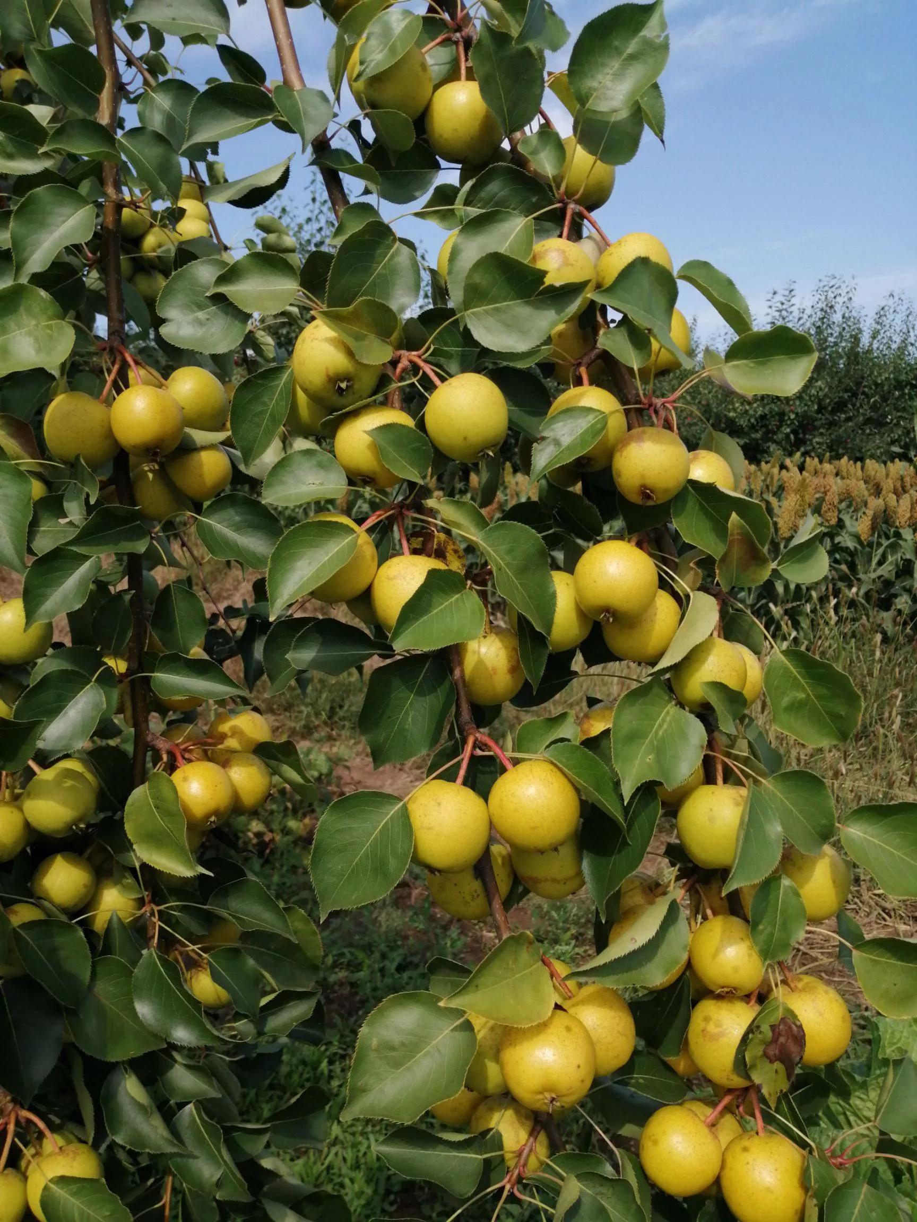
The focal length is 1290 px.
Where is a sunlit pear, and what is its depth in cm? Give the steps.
Position in the image: (548, 1062)
Endpoints: (521, 1102), (577, 1018)
Apparent size = √((577 − 521)² + (1102 − 1018)²) = 101 px
True size ≈ 4.9 cm
Distance from the camera = focal length × true size ÷ apparent size = 1290 × 4.9 ÷ 101 = 62.6 cm
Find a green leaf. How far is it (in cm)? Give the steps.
Position in the image: (408, 1058)
Endpoints: (351, 1119), (453, 1010)
Apparent size = √((453 − 351)² + (1119 − 1010)²) = 149 px
True size ≈ 7.3 cm
Distance from the camera = focal length × true size ÷ apparent size = 1290 × 7.3 ÷ 149 = 63.2 cm
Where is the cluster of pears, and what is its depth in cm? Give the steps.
Position in the image: (539, 1064)
Endpoints: (468, 1131), (620, 996)
Apparent size = √((620 − 468)² + (1131 − 996)²) = 203 px
True size ≈ 10.4 cm
Distance from the camera = focal length × true size ÷ apparent size = 1290 × 10.4 ÷ 203 = 66.1 cm
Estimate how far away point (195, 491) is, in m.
0.812
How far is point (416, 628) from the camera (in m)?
0.619
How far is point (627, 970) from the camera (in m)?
0.636
